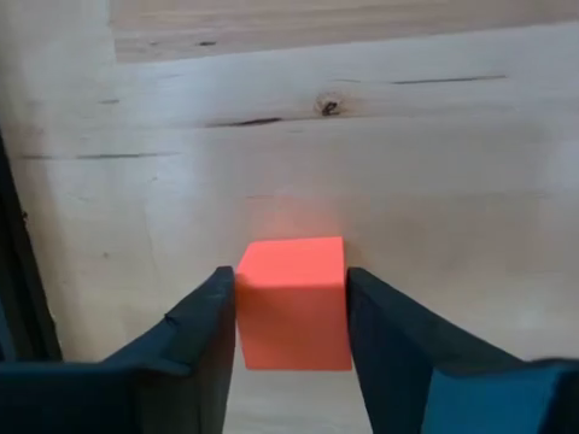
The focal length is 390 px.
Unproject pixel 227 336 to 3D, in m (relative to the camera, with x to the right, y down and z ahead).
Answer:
(-0.014, 0.026, 0.085)

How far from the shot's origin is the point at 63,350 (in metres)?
0.157

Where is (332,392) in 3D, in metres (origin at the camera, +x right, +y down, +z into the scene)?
(0.016, 0.065, 0.146)

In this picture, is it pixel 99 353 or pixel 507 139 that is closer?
pixel 507 139

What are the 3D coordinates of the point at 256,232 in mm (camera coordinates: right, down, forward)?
(-11, 5, 129)

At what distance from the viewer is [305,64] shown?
0.110 m

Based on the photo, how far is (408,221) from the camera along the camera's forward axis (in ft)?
0.398

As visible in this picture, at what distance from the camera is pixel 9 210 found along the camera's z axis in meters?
0.132

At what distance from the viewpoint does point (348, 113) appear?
11.3 centimetres

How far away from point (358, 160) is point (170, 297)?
8.3 centimetres

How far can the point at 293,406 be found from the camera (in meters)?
0.150

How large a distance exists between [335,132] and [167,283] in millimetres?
80

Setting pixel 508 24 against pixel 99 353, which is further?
pixel 99 353

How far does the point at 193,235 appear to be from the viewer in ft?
0.433

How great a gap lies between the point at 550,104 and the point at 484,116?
16mm

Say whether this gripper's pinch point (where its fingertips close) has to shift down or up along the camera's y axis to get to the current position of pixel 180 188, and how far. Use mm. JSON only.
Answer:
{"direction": "up", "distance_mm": 29}

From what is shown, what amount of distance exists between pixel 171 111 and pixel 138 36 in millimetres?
24

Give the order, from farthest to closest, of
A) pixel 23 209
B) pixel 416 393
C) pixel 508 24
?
pixel 23 209
pixel 508 24
pixel 416 393

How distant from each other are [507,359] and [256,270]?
0.060 metres

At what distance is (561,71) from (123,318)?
16.0 cm

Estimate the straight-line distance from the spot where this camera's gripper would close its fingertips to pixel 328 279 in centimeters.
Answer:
1.5

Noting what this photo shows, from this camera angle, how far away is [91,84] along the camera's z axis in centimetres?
12.0

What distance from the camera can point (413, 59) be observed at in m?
0.107

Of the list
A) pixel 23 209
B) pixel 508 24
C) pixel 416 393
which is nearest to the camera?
pixel 416 393

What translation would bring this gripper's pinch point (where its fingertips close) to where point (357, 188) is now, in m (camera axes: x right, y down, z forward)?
(0.019, -0.029, 0.010)

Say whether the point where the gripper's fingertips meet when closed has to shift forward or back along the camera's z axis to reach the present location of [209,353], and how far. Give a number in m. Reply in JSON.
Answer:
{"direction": "back", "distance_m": 0.043}

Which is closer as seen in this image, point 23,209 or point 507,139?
point 507,139
